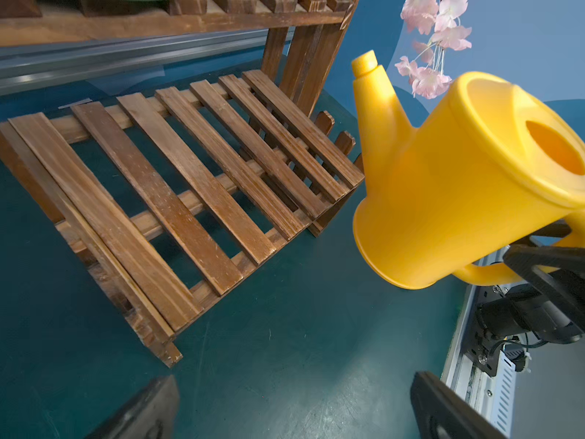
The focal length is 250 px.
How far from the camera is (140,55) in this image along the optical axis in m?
0.398

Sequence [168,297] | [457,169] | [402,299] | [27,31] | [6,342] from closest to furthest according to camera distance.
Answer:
[27,31]
[457,169]
[168,297]
[6,342]
[402,299]

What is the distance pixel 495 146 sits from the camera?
0.392 feet

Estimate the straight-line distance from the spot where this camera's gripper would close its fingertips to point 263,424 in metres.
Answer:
0.250

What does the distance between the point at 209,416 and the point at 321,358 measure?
0.152m

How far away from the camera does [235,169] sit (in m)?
0.247

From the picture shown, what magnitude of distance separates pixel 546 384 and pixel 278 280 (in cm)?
55.4

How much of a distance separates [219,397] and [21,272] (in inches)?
9.88

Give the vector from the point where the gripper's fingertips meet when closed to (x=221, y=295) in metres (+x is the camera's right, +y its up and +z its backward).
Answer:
(-0.055, 0.001, -0.092)

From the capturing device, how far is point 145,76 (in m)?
0.430

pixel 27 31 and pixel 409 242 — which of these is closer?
pixel 27 31

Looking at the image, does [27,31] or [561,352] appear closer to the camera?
[27,31]

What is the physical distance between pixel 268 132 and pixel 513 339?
55.1cm

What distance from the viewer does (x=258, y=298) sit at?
34.0 centimetres

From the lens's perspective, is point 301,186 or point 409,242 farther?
point 301,186

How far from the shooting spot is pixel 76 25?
0.103 meters

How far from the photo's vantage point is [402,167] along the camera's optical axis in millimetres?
173

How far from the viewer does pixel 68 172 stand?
0.607ft

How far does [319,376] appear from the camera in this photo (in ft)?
1.054

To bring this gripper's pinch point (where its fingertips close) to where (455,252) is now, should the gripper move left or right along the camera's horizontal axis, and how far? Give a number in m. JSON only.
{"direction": "right", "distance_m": 0.113}

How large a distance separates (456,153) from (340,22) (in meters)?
0.207

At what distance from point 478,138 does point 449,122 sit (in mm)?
19

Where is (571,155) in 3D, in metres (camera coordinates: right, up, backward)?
(0.160, 0.034, -0.140)

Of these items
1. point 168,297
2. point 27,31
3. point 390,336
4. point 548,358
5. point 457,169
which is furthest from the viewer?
point 548,358

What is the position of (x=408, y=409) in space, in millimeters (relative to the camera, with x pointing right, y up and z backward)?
(168, -257, -341)

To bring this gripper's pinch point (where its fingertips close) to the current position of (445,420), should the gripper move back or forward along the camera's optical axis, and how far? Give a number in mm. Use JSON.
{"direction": "back", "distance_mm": 23}

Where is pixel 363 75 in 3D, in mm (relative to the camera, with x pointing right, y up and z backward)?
(48, 91, -171)
